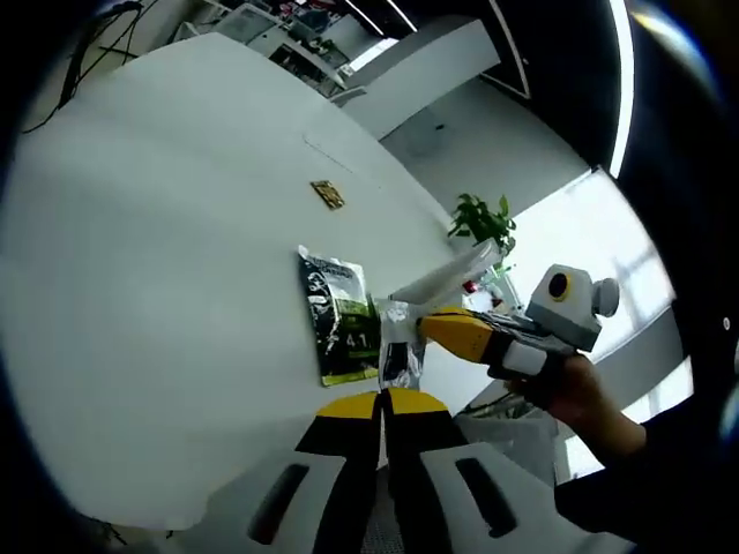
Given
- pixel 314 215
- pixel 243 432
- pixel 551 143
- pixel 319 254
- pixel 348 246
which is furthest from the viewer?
pixel 551 143

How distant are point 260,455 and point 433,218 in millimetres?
1132

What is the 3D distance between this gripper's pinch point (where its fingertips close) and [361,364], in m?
0.15

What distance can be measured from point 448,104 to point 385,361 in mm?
4141

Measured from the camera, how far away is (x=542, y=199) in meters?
2.16

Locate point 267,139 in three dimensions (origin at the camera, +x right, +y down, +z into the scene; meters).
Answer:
(-0.183, -0.237, 0.342)

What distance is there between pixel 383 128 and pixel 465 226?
7.837ft

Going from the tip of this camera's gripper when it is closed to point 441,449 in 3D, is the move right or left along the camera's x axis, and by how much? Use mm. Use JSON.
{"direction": "right", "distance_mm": 22}

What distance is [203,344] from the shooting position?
14.4 cm

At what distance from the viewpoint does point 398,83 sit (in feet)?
7.19

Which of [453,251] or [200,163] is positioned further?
[453,251]

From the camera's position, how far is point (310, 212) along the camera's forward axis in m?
0.34

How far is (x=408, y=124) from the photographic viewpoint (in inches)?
131.71

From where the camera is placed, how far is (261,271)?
0.734 ft

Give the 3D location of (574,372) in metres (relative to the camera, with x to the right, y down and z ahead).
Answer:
(0.171, 0.081, 0.144)

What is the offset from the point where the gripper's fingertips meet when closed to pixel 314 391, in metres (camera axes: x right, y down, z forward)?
(-0.052, 0.054, 0.078)

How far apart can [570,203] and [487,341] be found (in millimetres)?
2892

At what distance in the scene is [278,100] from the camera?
459 millimetres

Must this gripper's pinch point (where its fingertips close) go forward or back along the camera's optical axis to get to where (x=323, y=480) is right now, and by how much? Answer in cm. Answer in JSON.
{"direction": "back", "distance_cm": 7.9}

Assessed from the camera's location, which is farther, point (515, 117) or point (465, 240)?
point (515, 117)

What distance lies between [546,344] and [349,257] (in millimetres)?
286

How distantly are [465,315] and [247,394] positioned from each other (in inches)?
6.98

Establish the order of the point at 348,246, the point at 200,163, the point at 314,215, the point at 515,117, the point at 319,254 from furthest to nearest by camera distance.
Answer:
the point at 515,117 → the point at 348,246 → the point at 314,215 → the point at 319,254 → the point at 200,163

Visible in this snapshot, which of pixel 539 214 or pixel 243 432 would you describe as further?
pixel 539 214

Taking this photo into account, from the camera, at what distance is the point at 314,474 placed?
1.82 inches

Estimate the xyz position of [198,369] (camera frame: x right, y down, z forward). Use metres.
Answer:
(-0.125, 0.066, 0.131)

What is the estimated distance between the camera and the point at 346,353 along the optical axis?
25.5cm
